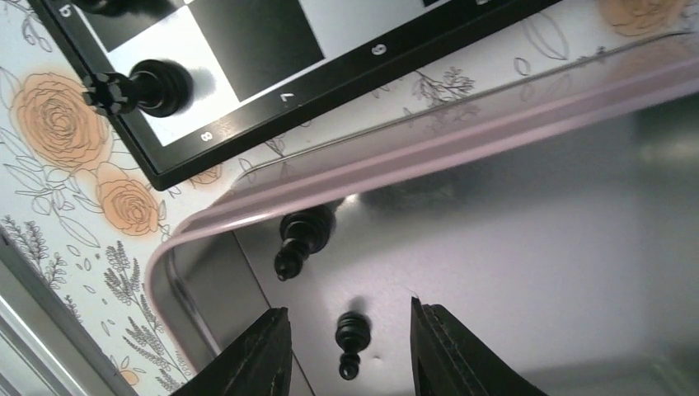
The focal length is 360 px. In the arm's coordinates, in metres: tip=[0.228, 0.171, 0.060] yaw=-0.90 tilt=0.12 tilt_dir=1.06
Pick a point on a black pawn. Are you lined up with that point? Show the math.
Black pawn: pixel (353, 334)
Spot straight below the gripper: (365, 242)
Gap right in the picture: about -0.006 m
Gap up in the picture: about -0.040 m
Picture right, in the arm's axes = (cos(yaw), sin(yaw)) = (cos(-0.90), sin(-0.90)) = (0.622, -0.783)
Picture up, in the arm's axes = (-sin(yaw), cos(yaw)) = (0.783, 0.622)
Move = gap right * picture right + gap up * picture up = -0.006 * (0.622, -0.783) + (-0.040) * (0.783, 0.622) = (-0.035, -0.020) m
Target = tip + move = (0.228, 0.171) + (-0.035, -0.020) = (0.193, 0.151) m
Distance to move = sqrt((-0.035)^2 + (-0.020)^2) = 0.040 m
Lined up (within 0.02 m)? 0.040 >= 0.02, so no
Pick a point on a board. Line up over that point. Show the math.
Board: pixel (283, 58)
Spot straight below the gripper: (365, 242)
Gap right in the picture: about -0.024 m
Gap up in the picture: about 0.070 m
Picture right, in the arm's axes = (cos(yaw), sin(yaw)) = (cos(-0.90), sin(-0.90)) = (0.622, -0.783)
Picture up, in the arm's axes = (-sin(yaw), cos(yaw)) = (0.783, 0.622)
Move = gap right * picture right + gap up * picture up = -0.024 * (0.622, -0.783) + 0.070 * (0.783, 0.622) = (0.040, 0.062) m
Target = tip + move = (0.228, 0.171) + (0.040, 0.062) = (0.268, 0.233) m
Distance to move = sqrt(0.040^2 + 0.062^2) = 0.074 m
Lined up already (within 0.02 m)? 0.074 >= 0.02, so no
